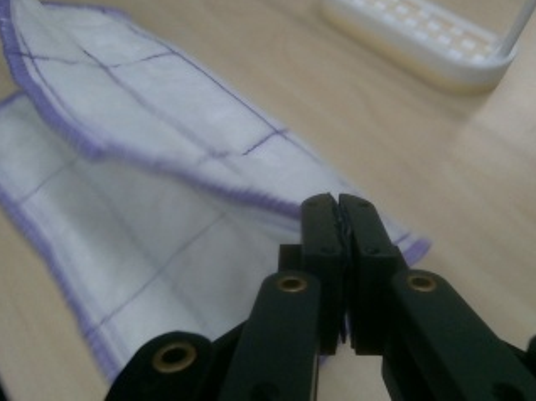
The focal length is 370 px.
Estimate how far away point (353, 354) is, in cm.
17.1
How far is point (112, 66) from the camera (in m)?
0.257
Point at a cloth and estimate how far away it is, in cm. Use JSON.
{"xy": [149, 179], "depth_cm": 21.0}
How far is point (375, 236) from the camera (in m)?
0.083
